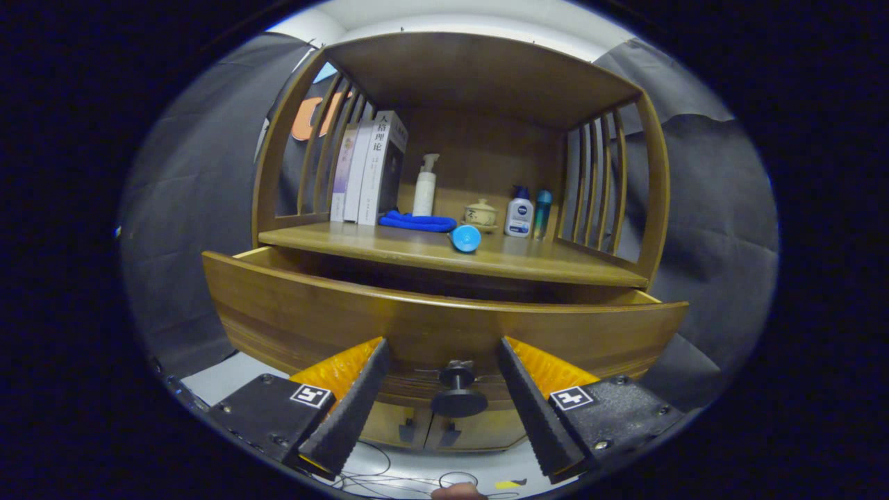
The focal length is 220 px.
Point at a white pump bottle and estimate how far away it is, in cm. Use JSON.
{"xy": [424, 186], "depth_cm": 48.4}
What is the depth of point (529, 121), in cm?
47.1
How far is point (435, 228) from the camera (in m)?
0.404
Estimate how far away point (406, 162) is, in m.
0.517
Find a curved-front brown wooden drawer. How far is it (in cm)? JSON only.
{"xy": [444, 327], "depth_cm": 13.8}
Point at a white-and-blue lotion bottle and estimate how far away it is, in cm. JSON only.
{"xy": [519, 212], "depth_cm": 51.2}
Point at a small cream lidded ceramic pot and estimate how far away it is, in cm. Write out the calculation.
Position in the image: (481, 214)
Endpoints: (465, 207), (496, 221)
Size in pixels = √((496 − 465)² + (221 − 207)²) = 34 px
Physical size ≈ 7.6 cm
Distance from the camera = focal length × physical size / size in pixels = 220 × 7.6 / 34 = 49.2 cm
